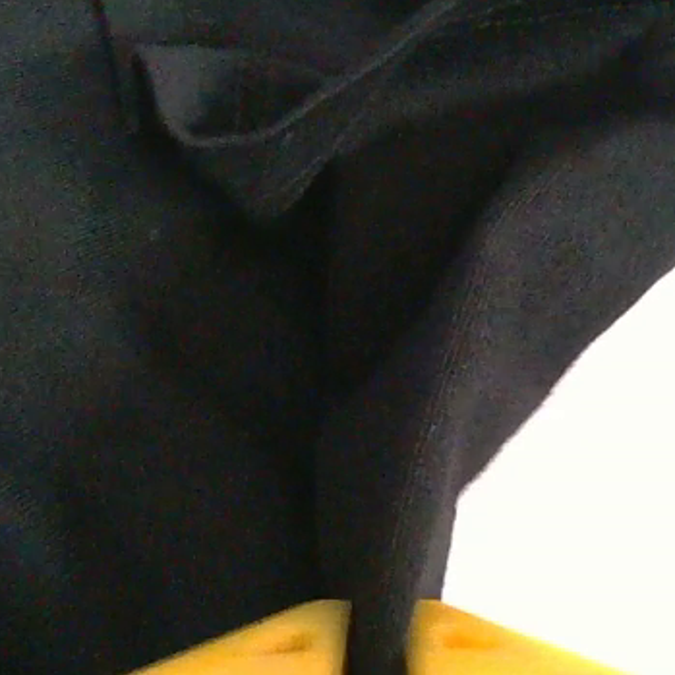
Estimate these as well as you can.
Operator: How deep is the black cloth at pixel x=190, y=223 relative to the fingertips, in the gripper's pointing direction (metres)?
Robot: The black cloth at pixel x=190, y=223: 0.056 metres.
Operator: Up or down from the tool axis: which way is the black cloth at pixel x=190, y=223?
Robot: It's up.
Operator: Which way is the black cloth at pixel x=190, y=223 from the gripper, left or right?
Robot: That's left.
